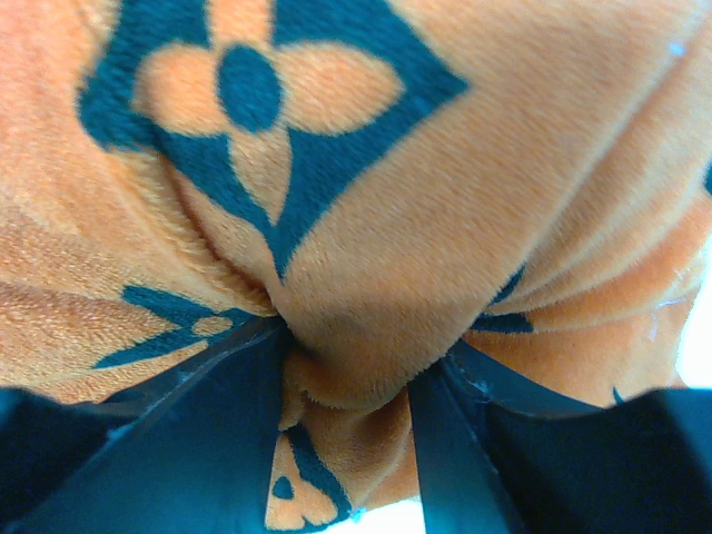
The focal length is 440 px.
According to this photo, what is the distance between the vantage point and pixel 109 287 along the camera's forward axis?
0.349ft

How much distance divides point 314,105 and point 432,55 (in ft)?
0.068

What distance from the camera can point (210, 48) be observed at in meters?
0.073

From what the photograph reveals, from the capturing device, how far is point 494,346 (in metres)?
0.123

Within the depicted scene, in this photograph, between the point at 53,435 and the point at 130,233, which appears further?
the point at 130,233

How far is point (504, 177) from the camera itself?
7.9 centimetres

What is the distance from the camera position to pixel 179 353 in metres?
0.119

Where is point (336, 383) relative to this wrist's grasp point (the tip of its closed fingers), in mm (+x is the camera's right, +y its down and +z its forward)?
(-2, 10, -41)

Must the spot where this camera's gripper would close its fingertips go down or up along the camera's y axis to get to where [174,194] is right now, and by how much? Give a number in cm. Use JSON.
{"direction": "up", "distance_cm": 3.4}

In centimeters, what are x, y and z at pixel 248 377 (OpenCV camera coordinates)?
(-2.2, 2.3, 9.3)

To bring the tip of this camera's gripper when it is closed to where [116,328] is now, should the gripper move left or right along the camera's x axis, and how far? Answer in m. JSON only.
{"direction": "left", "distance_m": 0.059}

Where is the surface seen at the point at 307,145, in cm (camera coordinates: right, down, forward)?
(-0.8, -2.2, 7.8)

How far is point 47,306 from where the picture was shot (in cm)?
11.1

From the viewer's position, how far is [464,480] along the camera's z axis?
0.077 meters

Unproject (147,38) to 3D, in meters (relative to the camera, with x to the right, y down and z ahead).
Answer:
(-0.036, -0.040, 0.075)

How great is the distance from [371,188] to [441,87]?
0.068ft

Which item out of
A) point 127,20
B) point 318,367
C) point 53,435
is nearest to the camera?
point 53,435

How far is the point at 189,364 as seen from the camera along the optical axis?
0.095 metres

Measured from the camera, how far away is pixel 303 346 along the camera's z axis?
11.0cm

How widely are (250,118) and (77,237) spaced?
0.171ft

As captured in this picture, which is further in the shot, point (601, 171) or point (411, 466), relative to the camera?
point (411, 466)

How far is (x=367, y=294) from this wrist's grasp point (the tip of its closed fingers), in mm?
59

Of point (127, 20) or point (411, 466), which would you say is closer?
point (127, 20)

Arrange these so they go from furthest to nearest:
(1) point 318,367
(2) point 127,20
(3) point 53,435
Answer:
(1) point 318,367, (2) point 127,20, (3) point 53,435

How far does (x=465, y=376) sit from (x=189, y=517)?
0.054m

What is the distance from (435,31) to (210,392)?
72 millimetres

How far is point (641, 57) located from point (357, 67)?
0.158 feet
